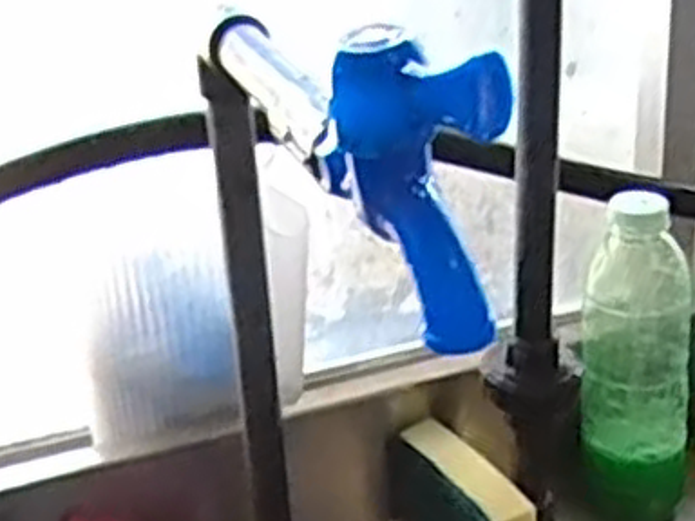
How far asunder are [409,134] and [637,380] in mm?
402

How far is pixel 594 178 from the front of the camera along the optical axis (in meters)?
0.724

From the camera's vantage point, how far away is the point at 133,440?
0.657 metres

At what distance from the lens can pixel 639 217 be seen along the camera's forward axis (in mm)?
623

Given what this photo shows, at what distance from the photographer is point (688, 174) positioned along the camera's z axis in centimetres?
84.4

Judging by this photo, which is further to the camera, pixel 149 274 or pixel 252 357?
pixel 149 274

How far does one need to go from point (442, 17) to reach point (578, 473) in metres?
0.308

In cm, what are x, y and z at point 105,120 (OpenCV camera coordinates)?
(-19.1, -11.1, 86.9)

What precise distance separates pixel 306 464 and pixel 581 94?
0.326 m

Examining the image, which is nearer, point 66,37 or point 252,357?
point 252,357

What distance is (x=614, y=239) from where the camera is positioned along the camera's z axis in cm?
63.1

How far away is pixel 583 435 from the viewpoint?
2.276ft

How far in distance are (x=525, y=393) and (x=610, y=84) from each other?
0.963ft

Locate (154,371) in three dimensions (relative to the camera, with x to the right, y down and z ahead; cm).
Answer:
(-11.1, 6.4, 63.8)

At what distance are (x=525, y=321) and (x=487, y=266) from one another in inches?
10.00

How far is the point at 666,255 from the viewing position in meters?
0.652

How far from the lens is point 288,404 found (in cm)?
64.8

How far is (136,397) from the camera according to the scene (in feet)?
2.125

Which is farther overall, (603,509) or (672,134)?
(672,134)

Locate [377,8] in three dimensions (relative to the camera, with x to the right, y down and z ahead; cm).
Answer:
(2.0, -17.3, 76.2)

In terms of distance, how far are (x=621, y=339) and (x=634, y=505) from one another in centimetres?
11.1

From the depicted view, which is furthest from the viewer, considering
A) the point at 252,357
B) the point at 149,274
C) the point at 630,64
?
the point at 630,64

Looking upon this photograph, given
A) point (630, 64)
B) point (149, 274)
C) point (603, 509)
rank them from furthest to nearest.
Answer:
point (630, 64) > point (603, 509) > point (149, 274)
